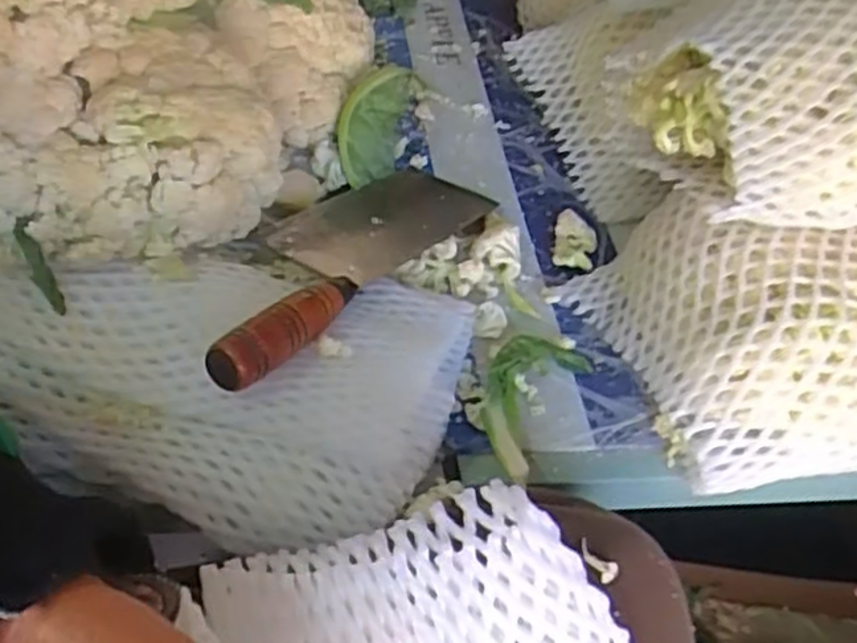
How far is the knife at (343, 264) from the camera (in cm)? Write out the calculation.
Opposite edges: (213, 384), (475, 192)
Physical size across the line of sight: about 20.4 cm
Size in the image = sqrt((475 - 213)^2 + (384 - 192)^2) = 325 px
Focal length: about 820 px
Depth = focal length * physical size / size in the image = 820 * 20.4 / 325 = 51.5 cm
